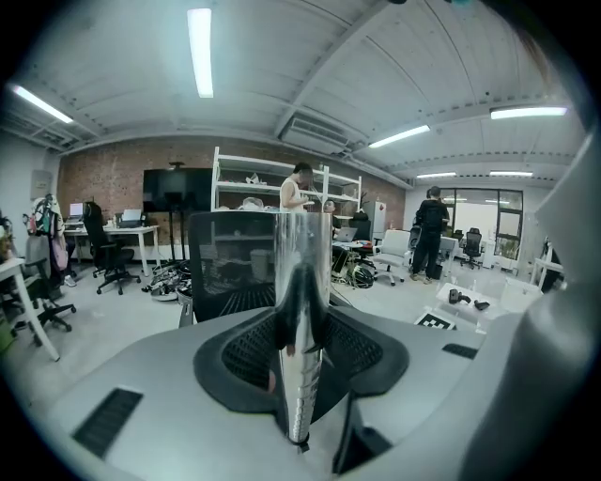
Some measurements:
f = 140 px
Question: What is the range offset of point (392, 206) behind point (417, 311)? Report lengths in feet. Answer in a sentence.
Answer: The depth offset of point (392, 206) relative to point (417, 311) is 12.5 ft.

Question: What is the range offset of point (342, 156) behind point (209, 161)? Report lengths in feet. Answer in a sentence.
Answer: The depth offset of point (342, 156) relative to point (209, 161) is 4.0 ft.

Question: What is the range offset of point (242, 131) behind point (206, 178)? Report lengths in feet. Answer in a sentence.
Answer: The depth offset of point (242, 131) relative to point (206, 178) is 1.3 ft.

